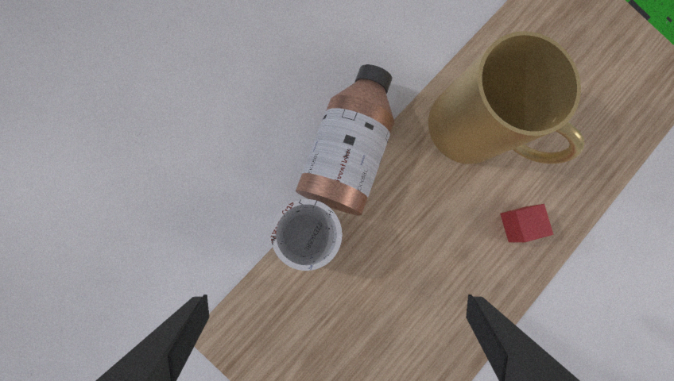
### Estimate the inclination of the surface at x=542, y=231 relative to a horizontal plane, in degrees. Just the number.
0

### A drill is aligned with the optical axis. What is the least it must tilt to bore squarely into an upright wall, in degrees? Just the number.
81

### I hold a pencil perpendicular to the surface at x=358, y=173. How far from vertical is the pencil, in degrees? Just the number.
27

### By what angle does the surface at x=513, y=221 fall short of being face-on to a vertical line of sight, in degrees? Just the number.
89

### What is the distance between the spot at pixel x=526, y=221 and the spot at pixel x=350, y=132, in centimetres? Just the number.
17.4

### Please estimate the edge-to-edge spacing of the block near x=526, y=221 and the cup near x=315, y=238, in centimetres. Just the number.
15.9

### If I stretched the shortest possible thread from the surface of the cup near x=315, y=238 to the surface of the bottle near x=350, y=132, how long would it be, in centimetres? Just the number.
0.6

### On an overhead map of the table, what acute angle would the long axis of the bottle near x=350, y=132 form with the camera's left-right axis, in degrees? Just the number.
70

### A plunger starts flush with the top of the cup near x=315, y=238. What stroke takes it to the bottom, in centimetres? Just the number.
6.2

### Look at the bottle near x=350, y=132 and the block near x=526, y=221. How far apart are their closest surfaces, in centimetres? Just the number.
12.6

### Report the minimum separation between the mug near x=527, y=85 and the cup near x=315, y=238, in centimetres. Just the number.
12.3

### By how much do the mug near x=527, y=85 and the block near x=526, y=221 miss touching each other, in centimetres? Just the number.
3.5

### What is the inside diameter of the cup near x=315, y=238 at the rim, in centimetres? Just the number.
4.4

